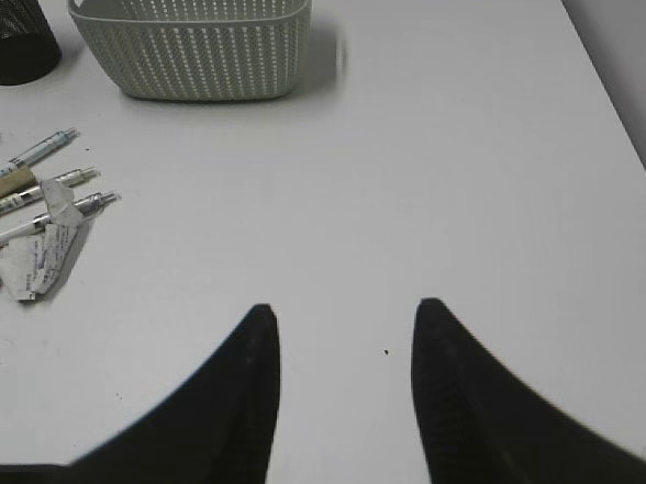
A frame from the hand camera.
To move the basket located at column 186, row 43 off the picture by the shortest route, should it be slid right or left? Left.
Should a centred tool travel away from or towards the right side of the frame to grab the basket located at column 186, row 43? Away from.
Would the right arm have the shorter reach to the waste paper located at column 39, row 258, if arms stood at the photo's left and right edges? No.
